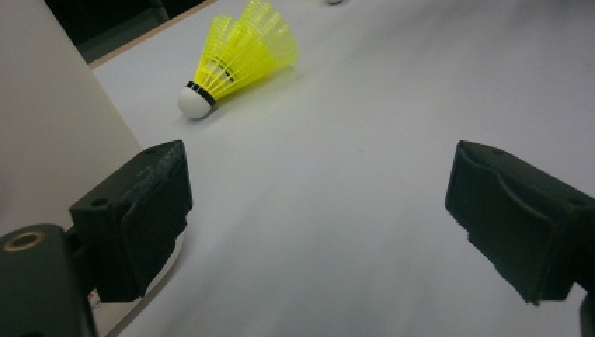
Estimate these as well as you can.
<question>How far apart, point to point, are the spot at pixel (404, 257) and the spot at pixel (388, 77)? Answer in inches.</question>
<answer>They're about 6.3 inches apart.</answer>
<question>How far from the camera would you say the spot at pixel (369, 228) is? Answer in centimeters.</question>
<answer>I'd estimate 15.3 centimeters.</answer>
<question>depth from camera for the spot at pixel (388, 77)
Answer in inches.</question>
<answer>Roughly 9.8 inches from the viewpoint.</answer>
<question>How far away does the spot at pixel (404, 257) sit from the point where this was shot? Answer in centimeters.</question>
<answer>13.9 centimeters, roughly.</answer>
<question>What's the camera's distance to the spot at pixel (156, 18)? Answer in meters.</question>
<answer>That's 1.684 meters.</answer>
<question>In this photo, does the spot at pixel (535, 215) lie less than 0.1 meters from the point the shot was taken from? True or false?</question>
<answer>True</answer>
